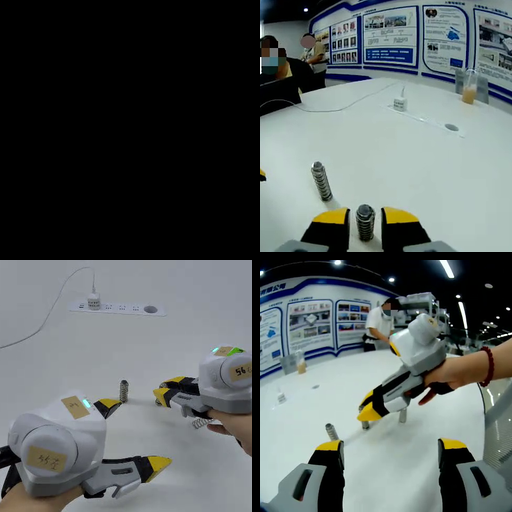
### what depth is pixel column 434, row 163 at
Approximately 0.242 m

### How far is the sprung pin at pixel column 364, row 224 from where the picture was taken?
Approximately 0.095 m

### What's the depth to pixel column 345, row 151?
Approximately 0.253 m

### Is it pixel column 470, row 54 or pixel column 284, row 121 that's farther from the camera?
Pixel column 470, row 54

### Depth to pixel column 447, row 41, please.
Approximately 1.662 m

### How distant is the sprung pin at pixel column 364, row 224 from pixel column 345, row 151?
Approximately 0.171 m

